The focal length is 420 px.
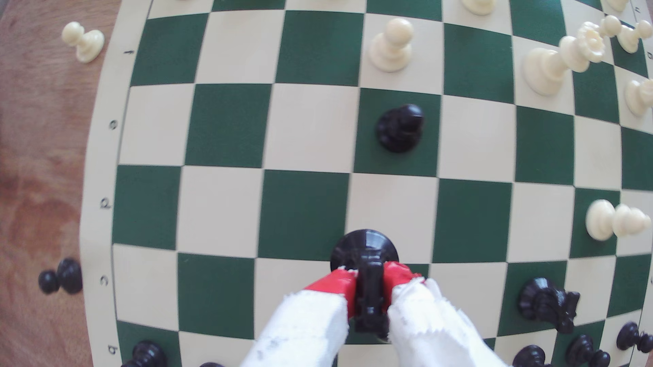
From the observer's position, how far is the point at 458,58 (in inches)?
6.98

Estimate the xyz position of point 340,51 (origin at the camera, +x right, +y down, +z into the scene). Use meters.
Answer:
(-0.001, -0.062, 0.175)

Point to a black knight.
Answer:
[367, 282]

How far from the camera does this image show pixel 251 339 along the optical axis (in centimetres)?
17.1

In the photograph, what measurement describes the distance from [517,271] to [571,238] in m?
0.035

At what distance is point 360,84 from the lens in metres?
0.175

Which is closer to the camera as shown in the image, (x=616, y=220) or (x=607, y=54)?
(x=616, y=220)

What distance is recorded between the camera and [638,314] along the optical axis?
179mm

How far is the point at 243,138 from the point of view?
17.3 centimetres

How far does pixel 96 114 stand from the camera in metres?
0.171

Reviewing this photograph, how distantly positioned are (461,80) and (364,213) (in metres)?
0.074

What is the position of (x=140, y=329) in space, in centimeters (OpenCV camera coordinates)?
(-9.6, 6.6, 16.9)

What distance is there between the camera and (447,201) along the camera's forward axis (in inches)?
6.91

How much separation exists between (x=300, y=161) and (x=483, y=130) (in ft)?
0.267

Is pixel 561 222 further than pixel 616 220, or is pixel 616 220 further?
pixel 561 222

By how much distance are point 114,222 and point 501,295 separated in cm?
18.3

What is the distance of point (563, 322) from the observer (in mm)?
141
